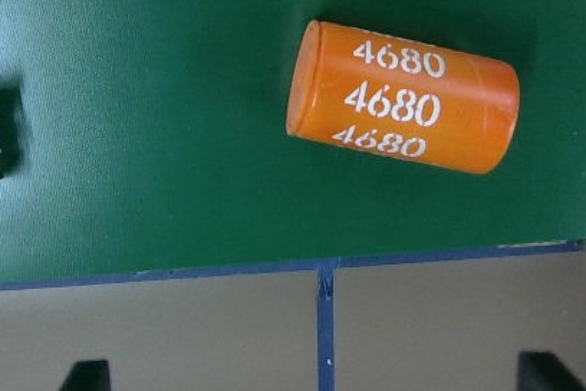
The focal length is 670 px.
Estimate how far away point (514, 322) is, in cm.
40.1
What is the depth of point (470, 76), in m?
0.249
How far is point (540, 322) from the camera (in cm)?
40.2
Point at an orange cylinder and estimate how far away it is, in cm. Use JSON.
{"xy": [369, 92], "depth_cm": 24.2}
